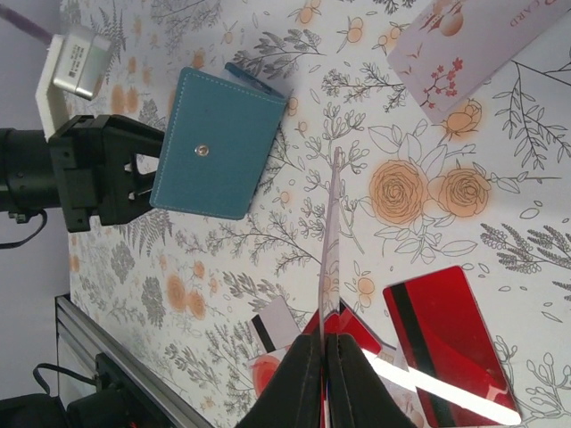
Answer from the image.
length estimate for the teal card holder: 12.1 centimetres
the teal card holder depth from viewpoint: 26.3 centimetres
the teal card holder_width: 7.2 centimetres
depth at the floral table cover: 18.3 centimetres
